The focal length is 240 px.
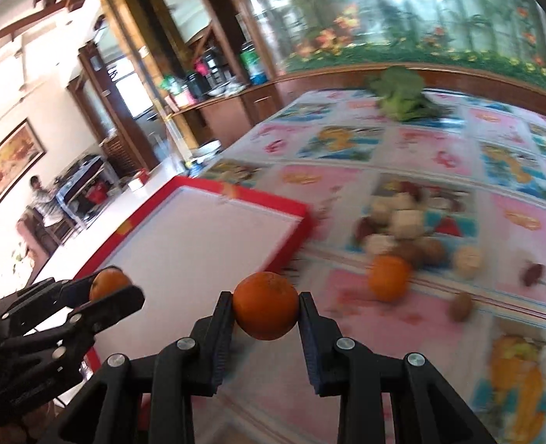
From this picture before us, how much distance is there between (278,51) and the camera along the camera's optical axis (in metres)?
1.167

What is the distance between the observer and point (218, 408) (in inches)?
4.84

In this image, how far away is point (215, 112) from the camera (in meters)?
1.484

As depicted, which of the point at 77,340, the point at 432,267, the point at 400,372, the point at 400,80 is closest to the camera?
the point at 400,372

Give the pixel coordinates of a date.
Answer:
[534,274]

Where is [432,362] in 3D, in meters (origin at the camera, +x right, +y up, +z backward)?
(0.101, -0.085, -0.105)

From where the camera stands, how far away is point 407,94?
302mm

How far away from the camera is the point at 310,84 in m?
1.163

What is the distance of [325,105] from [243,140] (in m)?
0.216

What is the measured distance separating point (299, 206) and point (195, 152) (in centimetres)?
195.9

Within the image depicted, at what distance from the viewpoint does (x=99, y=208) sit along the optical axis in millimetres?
2979

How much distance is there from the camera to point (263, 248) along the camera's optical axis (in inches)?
8.73

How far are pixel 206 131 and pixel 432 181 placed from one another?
6.903 feet

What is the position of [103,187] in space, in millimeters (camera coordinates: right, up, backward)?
(-2753, 602, -3158)

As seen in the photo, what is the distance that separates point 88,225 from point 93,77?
2.163 metres

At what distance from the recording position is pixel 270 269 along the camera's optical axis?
0.178 metres

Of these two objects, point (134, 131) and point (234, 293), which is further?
point (134, 131)

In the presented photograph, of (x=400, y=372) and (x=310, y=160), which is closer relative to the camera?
(x=400, y=372)

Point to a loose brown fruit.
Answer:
(461,307)
